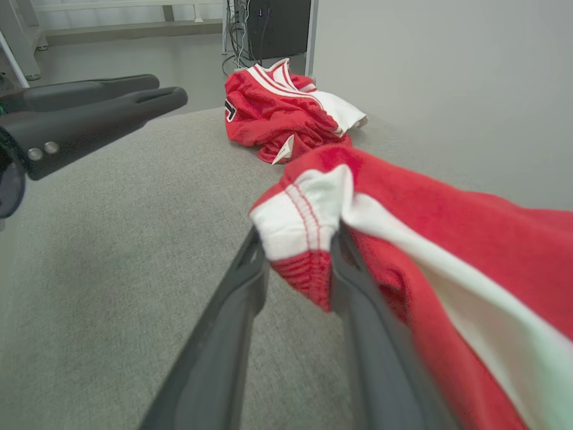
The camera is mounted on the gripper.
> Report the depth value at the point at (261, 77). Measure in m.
Estimated at 0.344 m.
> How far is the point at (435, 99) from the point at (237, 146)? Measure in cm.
Roughly 52.0 cm in a straight line.
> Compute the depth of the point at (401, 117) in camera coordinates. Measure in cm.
It's about 73.4 cm away.
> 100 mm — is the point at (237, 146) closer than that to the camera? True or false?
False.
